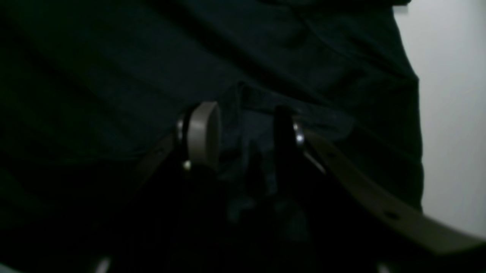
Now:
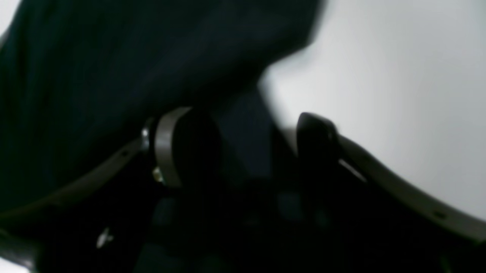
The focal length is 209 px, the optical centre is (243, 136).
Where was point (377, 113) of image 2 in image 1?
[426, 54]
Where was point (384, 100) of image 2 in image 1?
[430, 49]
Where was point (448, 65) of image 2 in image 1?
[454, 47]
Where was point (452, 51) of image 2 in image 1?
[456, 42]
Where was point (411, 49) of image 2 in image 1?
[443, 33]
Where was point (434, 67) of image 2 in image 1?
[449, 45]
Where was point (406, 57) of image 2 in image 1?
[440, 36]
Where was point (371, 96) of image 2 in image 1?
[425, 45]
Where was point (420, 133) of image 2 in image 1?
[440, 70]
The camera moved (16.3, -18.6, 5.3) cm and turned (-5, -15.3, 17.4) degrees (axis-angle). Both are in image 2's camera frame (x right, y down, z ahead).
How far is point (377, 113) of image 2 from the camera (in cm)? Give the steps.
Match in image 1: (426, 54)
Lens distortion: small
With the camera's turn undone = (426, 54) rotated by (5, 15.3, -17.4) degrees = (519, -85)
Parallax in y = -85 - 113 = -198 px
Pixels from centre = -85 - 136 = -221 px
Depth = (focal length * move down - pixels from centre * move ahead) / parallax = (209 * (-18.6) - (-221) * 5.3) / (-198) = (-3887.4 - (-1171.3)) / (-198) = -2716.1 / (-198) = 13.7 cm
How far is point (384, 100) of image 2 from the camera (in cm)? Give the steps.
Match in image 1: (430, 49)
Lens distortion: small
With the camera's turn undone = (430, 49) rotated by (5, 15.3, -17.4) degrees = (525, -96)
Parallax in y = -96 - 100 = -196 px
Pixels from centre = -96 - 136 = -232 px
Depth = (focal length * move down - pixels from centre * move ahead) / parallax = (209 * (-18.6) - (-232) * 5.3) / (-196) = (-3887.4 - (-1229.6)) / (-196) = -2657.8 / (-196) = 13.6 cm
